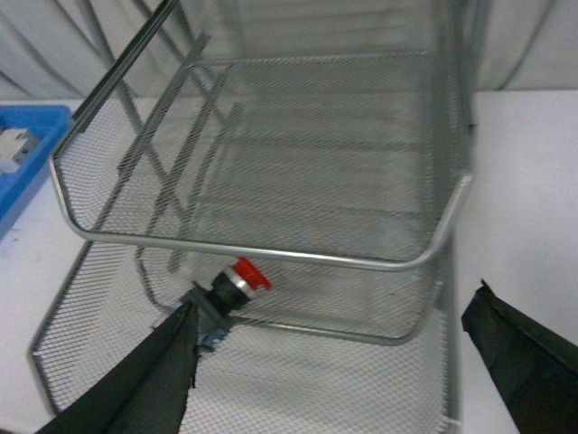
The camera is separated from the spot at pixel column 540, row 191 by 375 millimeters.
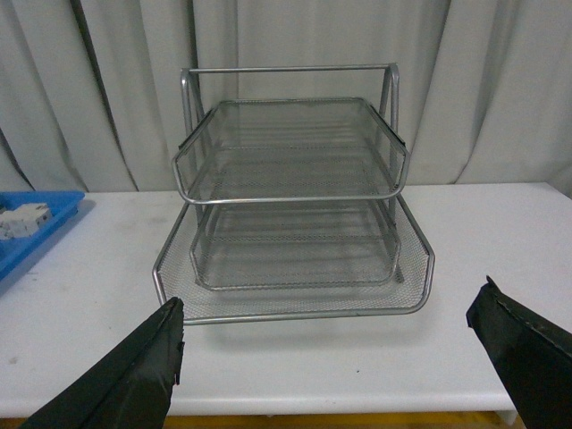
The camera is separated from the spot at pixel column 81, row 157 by 709 millimeters.
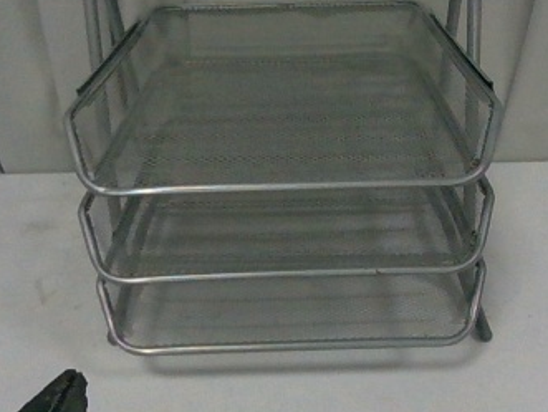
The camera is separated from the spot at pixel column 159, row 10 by 649 millimeters.
